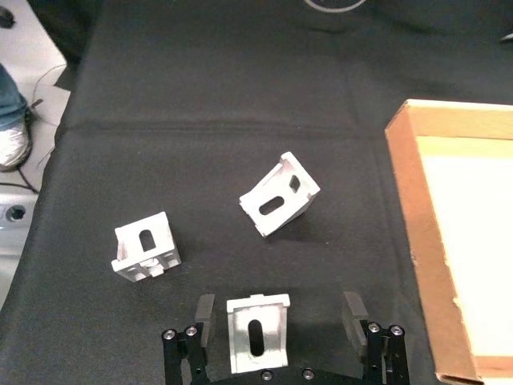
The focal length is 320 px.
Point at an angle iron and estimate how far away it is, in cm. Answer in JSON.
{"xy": [257, 334], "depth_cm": 19.2}
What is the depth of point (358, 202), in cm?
25.1
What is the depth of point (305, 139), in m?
0.270
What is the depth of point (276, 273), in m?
0.222
